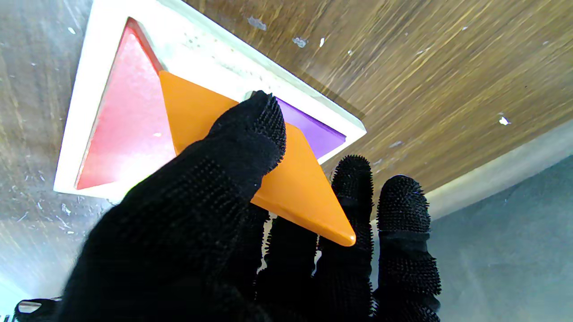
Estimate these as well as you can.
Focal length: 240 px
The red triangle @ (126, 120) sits 125 mm from the camera.
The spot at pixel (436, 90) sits 162 mm from the camera.
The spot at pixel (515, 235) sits 272 mm from the camera.
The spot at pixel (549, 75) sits 165 mm from the camera.
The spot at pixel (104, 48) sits 95 mm from the camera.
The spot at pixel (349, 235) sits 102 mm from the camera.
